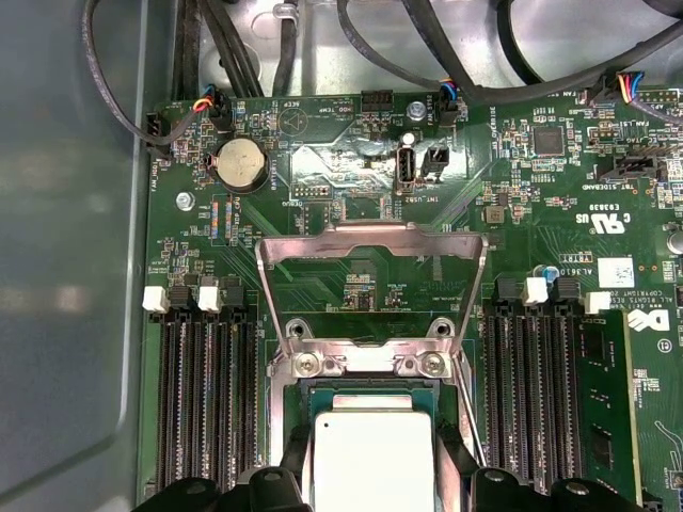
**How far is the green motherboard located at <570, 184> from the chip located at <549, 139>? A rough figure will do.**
2 cm

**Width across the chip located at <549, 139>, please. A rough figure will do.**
1 cm

